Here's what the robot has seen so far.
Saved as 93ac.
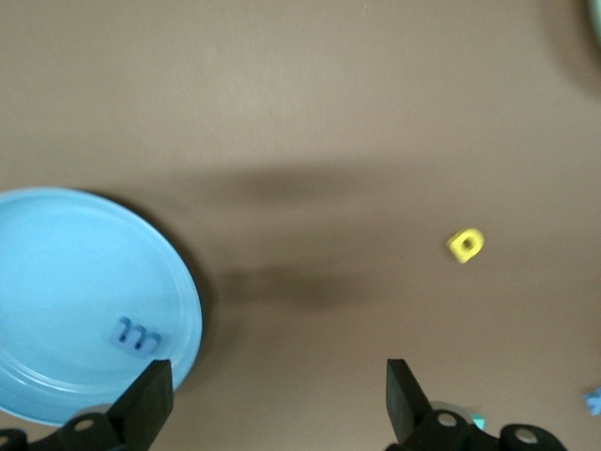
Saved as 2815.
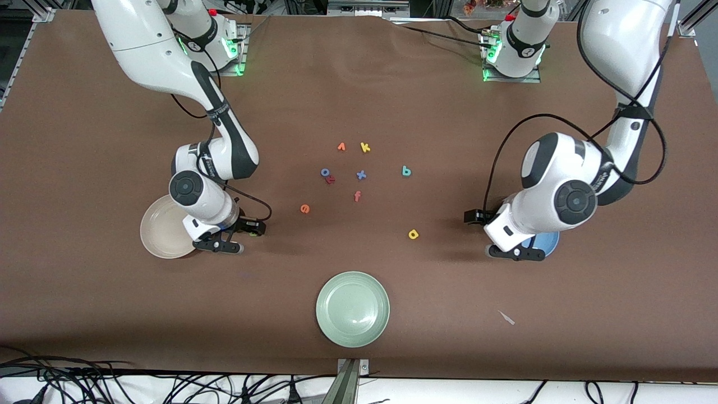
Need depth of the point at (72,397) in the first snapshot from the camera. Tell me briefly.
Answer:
About 30.5 cm.
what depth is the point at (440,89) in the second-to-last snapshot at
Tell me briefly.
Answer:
It's 28.3 cm away.
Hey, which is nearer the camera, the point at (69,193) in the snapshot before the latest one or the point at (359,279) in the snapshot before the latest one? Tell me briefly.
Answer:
It's the point at (69,193) in the snapshot before the latest one.
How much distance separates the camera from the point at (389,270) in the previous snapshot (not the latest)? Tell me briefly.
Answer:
That's 31.8 cm.
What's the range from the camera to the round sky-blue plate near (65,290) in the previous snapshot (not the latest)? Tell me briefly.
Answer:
Depth: 28.8 cm.
